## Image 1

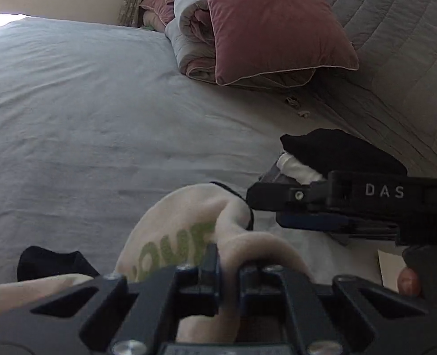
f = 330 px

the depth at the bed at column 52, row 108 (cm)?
59.9 centimeters from the camera.
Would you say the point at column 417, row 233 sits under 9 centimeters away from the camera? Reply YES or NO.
NO.
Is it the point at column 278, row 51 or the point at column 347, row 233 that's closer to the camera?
Going with the point at column 347, row 233.
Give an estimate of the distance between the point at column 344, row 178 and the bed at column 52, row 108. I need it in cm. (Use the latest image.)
It comes to 60.6 centimeters.
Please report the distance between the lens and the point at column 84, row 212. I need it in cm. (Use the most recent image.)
Looks like 40.5 centimeters.
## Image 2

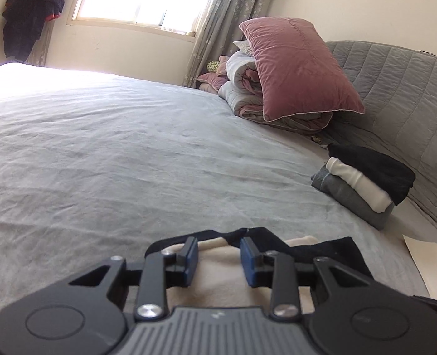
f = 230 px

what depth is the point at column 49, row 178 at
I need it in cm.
It's 23.0 centimeters away.
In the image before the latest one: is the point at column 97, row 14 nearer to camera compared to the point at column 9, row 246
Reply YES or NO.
NO.
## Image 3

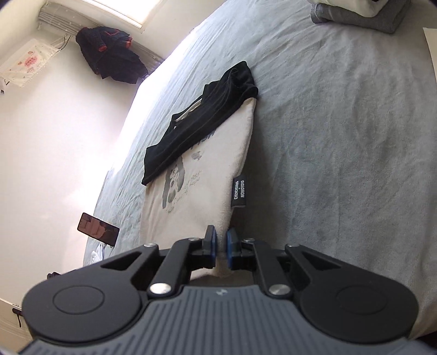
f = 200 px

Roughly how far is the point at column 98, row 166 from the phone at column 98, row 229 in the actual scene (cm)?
Roughly 148.0 centimeters in a straight line.
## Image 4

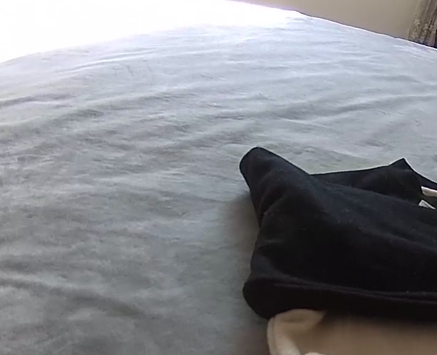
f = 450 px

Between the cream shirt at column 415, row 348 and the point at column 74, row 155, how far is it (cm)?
Roughly 27.6 centimeters in a straight line.
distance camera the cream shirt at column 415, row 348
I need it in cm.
Maybe 19.5 centimeters.
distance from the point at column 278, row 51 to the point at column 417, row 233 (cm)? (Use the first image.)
It's about 77.4 centimeters.
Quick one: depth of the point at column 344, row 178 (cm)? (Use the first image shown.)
Looks like 16.1 centimeters.
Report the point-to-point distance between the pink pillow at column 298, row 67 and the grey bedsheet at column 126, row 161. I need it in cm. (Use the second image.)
About 75.1 centimeters.
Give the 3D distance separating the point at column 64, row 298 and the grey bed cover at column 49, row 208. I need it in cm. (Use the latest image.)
Just about 8.3 centimeters.
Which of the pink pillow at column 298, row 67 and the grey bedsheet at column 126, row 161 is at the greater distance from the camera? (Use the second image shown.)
I think the pink pillow.
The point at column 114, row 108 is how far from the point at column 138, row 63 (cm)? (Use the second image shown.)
That's roughly 194.1 centimeters.
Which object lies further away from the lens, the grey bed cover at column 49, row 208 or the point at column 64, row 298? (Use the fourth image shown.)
The grey bed cover at column 49, row 208 lies farther out.
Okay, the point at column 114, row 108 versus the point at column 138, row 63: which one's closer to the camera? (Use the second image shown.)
The point at column 114, row 108.
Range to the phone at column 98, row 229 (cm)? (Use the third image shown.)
The depth is 65.0 centimeters.
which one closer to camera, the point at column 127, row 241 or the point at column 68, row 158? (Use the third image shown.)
The point at column 127, row 241 sits closer.
